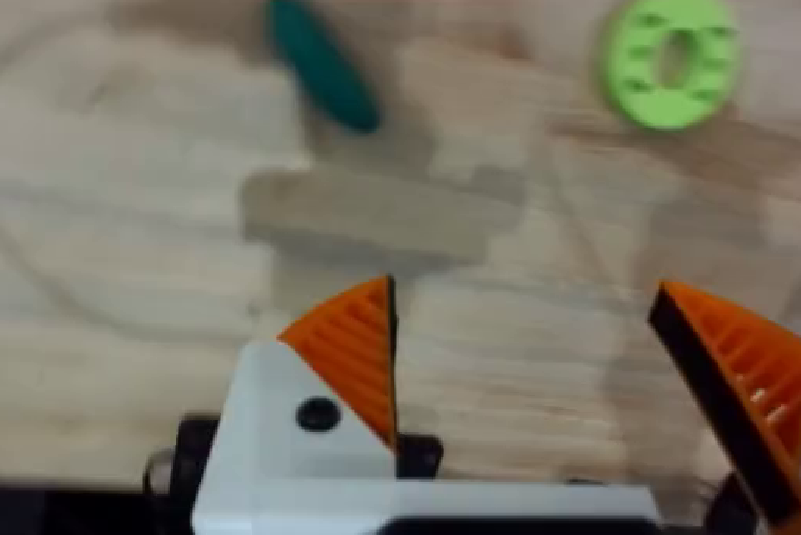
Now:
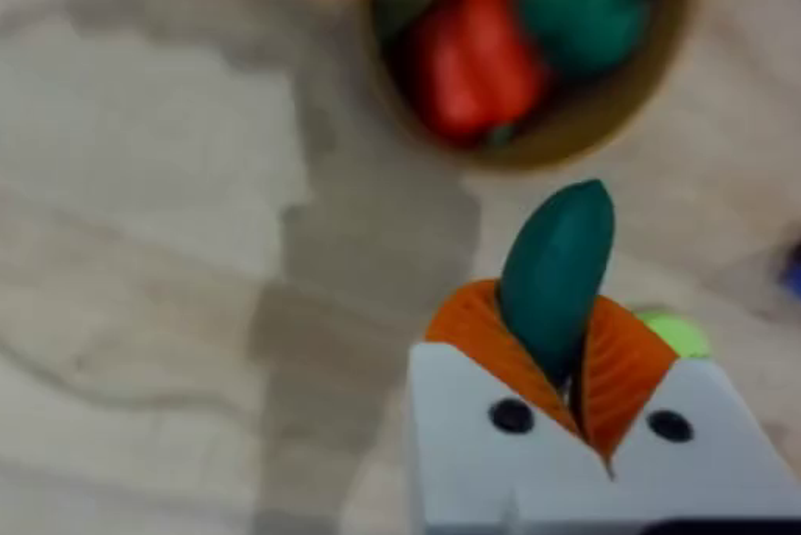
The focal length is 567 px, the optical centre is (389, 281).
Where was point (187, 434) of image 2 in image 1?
[213, 176]
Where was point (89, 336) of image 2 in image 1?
[101, 78]
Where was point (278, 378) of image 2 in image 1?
[287, 108]
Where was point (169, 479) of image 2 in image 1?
[206, 225]
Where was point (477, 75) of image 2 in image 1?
out of view
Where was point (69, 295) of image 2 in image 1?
[74, 35]
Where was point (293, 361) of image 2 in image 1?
[299, 88]
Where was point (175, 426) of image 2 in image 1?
[200, 169]
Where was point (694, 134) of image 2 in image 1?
out of view
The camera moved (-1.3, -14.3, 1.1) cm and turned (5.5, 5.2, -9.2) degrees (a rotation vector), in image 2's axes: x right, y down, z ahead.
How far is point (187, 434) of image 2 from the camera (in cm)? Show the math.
Match in image 1: (213, 176)
Lens distortion: small
Without the rotation = (213, 176) rotated by (-5.5, -5.2, 9.2) degrees = (174, 198)
Shift in y = 198 − 434 = -236 px
Pixels from centre = 198 − 281 = -83 px
Depth = (focal length × move down − pixels from centre × move ahead) ÷ shift = (567 × (-14.3) − (-83) × 1.1) ÷ (-236) = (-8108.1 − (-91.3)) ÷ (-236) = -8016.8 ÷ (-236) = 34.0 cm
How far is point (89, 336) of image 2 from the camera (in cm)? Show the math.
Match in image 1: (101, 78)
Lens distortion: small
Without the rotation = (101, 78) rotated by (-5.5, -5.2, 9.2) degrees = (78, 82)
Shift in y = 82 − 336 = -254 px
Pixels from centre = 82 − 281 = -199 px
Depth = (focal length × move down − pixels from centre × move ahead) ÷ shift = (567 × (-14.3) − (-199) × 1.1) ÷ (-254) = (-8108.1 − (-218.9)) ÷ (-254) = -7889.2 ÷ (-254) = 31.1 cm
